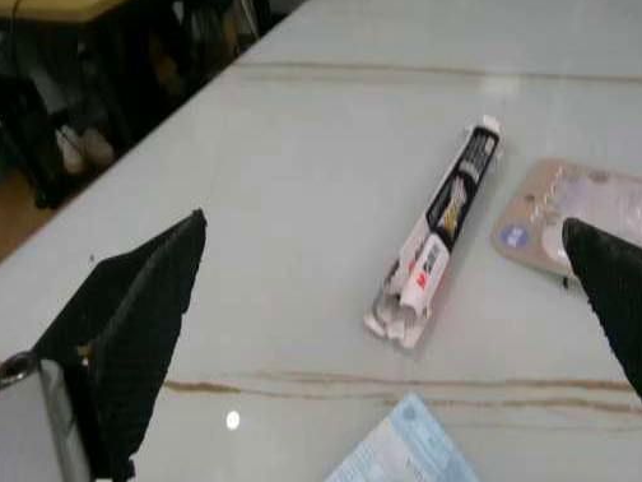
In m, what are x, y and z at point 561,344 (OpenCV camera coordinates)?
(0.142, 0.046, 0.239)

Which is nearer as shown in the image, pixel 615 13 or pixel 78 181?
pixel 615 13

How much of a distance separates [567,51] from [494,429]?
14.64 inches

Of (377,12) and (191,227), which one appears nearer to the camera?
(191,227)

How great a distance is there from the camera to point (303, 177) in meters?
0.39

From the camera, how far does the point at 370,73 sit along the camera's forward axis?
1.637ft

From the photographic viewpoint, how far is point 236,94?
0.53 metres

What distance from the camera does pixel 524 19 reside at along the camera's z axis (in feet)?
1.68

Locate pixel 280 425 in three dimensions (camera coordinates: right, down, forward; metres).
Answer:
(-0.023, 0.080, 0.245)

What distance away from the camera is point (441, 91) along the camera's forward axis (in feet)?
1.45

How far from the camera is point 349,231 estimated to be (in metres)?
0.33

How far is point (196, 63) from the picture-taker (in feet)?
6.88

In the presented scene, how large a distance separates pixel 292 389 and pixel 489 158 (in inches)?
8.08

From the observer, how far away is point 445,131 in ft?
1.29

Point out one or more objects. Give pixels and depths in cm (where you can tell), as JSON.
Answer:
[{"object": "clear blister pack", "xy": [629, 211]}, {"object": "long white-and-black wrapper", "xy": [438, 231], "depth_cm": 28.1}]

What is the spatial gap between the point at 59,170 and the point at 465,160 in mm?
2127

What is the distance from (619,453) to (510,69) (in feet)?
1.10

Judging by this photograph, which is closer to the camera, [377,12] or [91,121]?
[377,12]
